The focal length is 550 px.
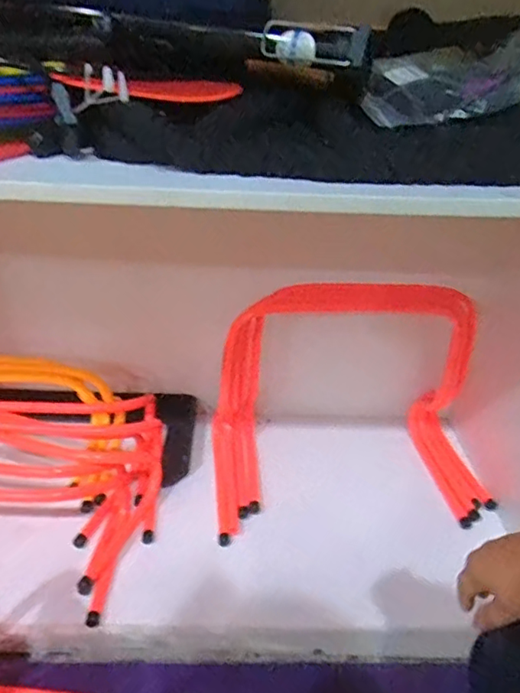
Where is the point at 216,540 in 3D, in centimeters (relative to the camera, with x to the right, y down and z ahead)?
(-7.9, 35.6, 101.8)

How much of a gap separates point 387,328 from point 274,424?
36.2 cm

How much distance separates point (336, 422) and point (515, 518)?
1.492 ft

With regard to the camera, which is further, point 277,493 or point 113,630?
point 277,493

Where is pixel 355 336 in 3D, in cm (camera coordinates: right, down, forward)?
(21.1, -2.1, 123.0)

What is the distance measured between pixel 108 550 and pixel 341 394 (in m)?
0.636

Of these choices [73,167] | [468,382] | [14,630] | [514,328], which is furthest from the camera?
[468,382]

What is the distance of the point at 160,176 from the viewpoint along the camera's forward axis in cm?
56.9

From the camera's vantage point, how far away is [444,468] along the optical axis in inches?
47.98

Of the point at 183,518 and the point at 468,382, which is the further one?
the point at 468,382

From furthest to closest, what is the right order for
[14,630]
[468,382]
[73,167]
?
[468,382] > [14,630] > [73,167]

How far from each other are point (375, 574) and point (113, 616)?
1.514 feet

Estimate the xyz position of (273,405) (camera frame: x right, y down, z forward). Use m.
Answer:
(0.033, 0.146, 1.387)

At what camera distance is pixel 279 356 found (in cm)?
132.3

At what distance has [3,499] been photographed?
1015mm

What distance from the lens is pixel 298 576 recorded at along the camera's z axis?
99.1cm

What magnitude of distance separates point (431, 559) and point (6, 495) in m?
0.793

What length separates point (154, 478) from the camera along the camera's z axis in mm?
1098

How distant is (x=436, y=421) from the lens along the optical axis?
4.150ft

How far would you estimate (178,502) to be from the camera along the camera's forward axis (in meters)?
1.072

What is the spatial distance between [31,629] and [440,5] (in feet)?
3.704

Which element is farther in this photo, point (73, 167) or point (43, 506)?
point (43, 506)

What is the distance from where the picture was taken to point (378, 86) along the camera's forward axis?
0.702 m
